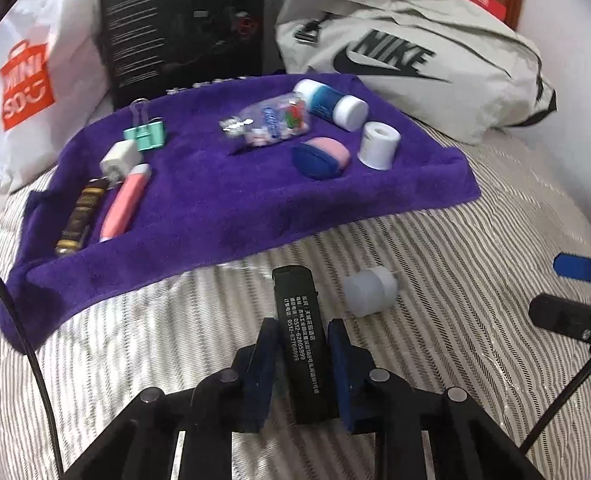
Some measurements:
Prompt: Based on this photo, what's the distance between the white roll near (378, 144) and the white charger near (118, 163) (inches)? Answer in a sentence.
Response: It's about 8.3 in.

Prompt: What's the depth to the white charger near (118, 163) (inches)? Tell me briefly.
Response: Close to 6.8 in.

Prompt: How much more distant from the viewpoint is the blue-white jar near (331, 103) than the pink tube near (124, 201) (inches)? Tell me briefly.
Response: Something like 2.7 in.

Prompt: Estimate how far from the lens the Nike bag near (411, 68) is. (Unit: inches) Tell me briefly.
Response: Somewhere near 9.1 in.

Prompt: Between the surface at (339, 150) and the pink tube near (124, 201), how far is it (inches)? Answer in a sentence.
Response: That's roughly 6.5 in.

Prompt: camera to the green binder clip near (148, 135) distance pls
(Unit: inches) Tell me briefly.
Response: Roughly 8.2 in.

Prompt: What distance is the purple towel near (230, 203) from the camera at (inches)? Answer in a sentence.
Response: It's 5.0 in away.

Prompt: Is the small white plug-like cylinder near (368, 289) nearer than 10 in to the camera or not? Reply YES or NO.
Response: YES.

